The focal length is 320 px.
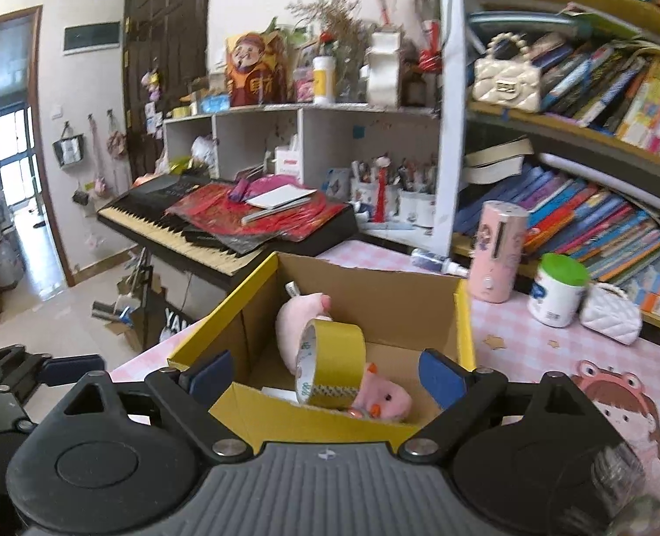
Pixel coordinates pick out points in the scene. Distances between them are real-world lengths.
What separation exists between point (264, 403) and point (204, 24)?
165.7cm

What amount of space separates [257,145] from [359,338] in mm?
1060

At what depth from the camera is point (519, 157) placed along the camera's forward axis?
1.659 feet

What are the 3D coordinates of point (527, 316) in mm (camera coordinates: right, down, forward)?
(338, 80, 479)

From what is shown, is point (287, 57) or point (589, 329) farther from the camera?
point (287, 57)

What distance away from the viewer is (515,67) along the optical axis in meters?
0.411

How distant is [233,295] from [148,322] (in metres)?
1.204

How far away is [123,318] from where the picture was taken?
4.065ft

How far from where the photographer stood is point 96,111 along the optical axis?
1.693 meters

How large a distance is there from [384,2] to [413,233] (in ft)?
2.045

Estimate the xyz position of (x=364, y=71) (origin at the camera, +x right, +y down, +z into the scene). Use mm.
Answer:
(86, -478, 689)

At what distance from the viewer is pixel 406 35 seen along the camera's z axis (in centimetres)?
67.0

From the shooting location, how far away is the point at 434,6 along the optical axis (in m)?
0.579

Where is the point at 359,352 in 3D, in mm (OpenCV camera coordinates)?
(25, 71, 268)

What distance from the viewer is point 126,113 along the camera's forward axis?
1865 mm

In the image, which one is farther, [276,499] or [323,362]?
[323,362]

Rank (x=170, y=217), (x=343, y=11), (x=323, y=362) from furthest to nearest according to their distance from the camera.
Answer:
(x=170, y=217) → (x=343, y=11) → (x=323, y=362)

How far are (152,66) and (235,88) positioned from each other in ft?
4.274

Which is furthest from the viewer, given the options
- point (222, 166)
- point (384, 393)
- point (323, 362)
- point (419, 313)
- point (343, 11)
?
point (222, 166)

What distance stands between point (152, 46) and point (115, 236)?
1.449 meters

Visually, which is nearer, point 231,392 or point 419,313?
point 231,392

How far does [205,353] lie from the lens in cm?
27.6

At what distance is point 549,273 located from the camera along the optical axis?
0.433 m
